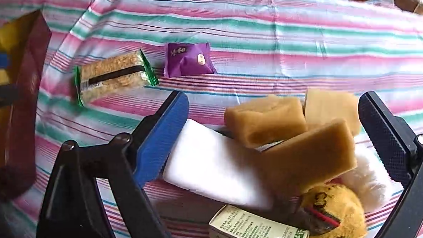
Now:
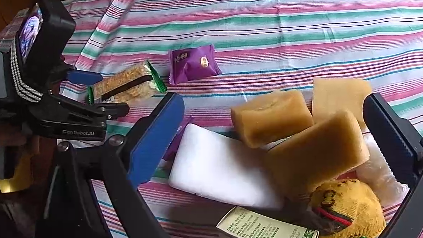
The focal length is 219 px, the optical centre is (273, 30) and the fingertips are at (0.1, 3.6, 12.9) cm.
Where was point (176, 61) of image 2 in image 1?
[172, 55]
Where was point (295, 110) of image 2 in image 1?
[292, 115]
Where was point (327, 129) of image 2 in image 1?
[325, 135]
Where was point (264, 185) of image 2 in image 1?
[257, 185]
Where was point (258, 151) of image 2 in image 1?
[252, 152]
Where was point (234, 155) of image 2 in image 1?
[229, 154]
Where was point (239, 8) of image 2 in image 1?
[236, 11]
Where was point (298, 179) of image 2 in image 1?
[291, 181]
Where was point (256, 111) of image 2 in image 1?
[257, 113]
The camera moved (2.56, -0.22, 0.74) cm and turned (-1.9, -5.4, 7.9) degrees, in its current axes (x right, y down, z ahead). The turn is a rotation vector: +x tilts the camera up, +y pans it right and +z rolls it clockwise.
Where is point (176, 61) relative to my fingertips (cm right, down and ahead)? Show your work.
Same point in image 1: (172, 55)
Lens distortion: significant, but it mostly cancels in the depth
With the camera's turn undone = (172, 55) rotated by (1.9, 5.4, -7.9) degrees = (200, 59)
Shift in x = 200 - 176 = 24 px
Pixels from centre = 200 - 273 = -73 px
Depth = (focal length * move right - pixels from centre * move ahead) / shift = (219 * 2.56 - (-73) * 0.74) / 24 = (560.64 - (-54.02)) / 24 = 614.66 / 24 = 25.6 cm
Right of the camera ≈ -12.2 cm
Down from the camera ≈ 4.0 cm
Offset = (right, down, depth) - fingertips = (-12.2, 4.0, 25.6) - (0.1, 3.6, 12.9) = (-12.3, 0.4, 12.7) cm
Between the fingers? no
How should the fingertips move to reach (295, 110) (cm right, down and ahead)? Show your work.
Same point in image 1: (292, 115)
Lens distortion: small
With the camera's turn undone = (292, 115) rotated by (1.9, 5.4, -7.9) degrees = (324, 103)
Shift in x = 324 - 295 = 29 px
Pixels from centre = 324 - 273 = 51 px
Depth = (focal length * move right - pixels from centre * move ahead) / shift = (219 * 2.56 - 51 * 0.74) / 29 = (560.64 - 37.74) / 29 = 522.9 / 29 = 18.0 cm
Right of the camera ≈ 1.9 cm
Down from the camera ≈ 6.9 cm
Offset = (right, down, depth) - fingertips = (1.9, 6.9, 18.0) - (0.1, 3.6, 12.9) = (1.8, 3.3, 5.1) cm
Between the fingers? no
